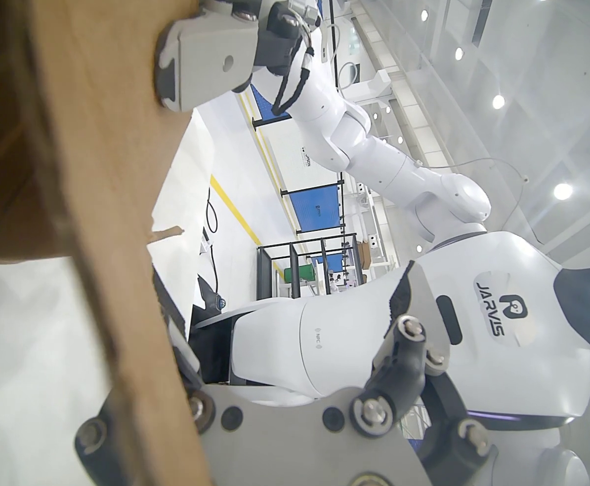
Measured from the camera, the black rack seen at (292, 270) is 2.46 m away.
Along the camera's viewing axis, the spot at pixel (242, 52) is 0.08 m out.
The distance from the camera to the spot at pixel (481, 69) is 3.39 m.
The camera is separated from the ceiling seen at (527, 61) by 2.71 m.
From the lens, the spot at pixel (507, 58) is about 2.96 m away.
Seen from the camera, the spot at pixel (341, 264) lies at a depth of 3.44 m.
Along the camera's viewing axis, the spot at pixel (357, 22) is 5.00 m out.
